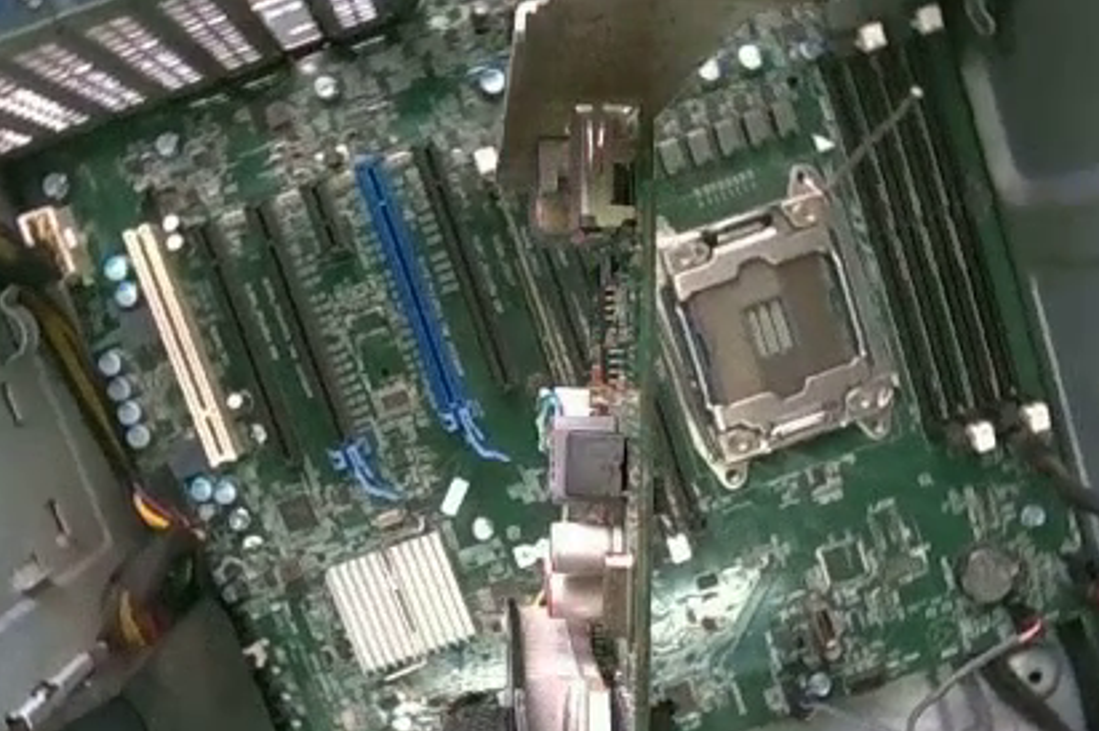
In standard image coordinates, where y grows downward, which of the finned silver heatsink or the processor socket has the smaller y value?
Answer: The processor socket.
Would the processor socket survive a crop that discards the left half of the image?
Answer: Yes.
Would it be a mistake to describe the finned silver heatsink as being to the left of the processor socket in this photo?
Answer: No.
